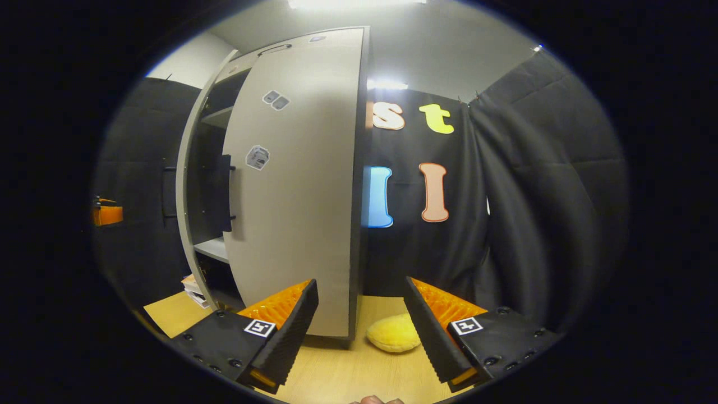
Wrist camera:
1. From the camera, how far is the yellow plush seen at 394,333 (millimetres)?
about 395 millimetres
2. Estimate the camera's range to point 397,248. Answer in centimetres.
about 76.6 centimetres
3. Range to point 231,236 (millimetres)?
about 270 millimetres
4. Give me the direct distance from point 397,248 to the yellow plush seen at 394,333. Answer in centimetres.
about 43.1 centimetres
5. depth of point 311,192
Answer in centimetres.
about 27.4 centimetres
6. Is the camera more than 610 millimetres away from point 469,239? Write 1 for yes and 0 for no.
1
